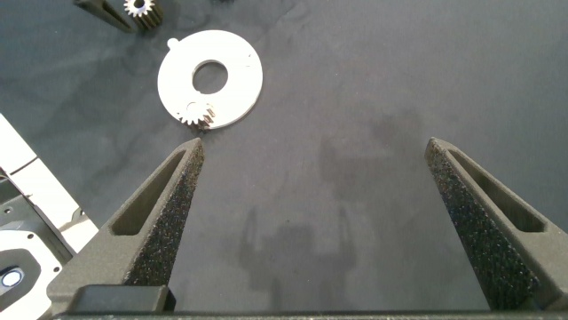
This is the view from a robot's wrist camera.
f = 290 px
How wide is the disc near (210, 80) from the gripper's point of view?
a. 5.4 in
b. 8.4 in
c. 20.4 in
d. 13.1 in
a
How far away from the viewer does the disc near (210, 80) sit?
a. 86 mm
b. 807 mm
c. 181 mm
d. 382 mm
d
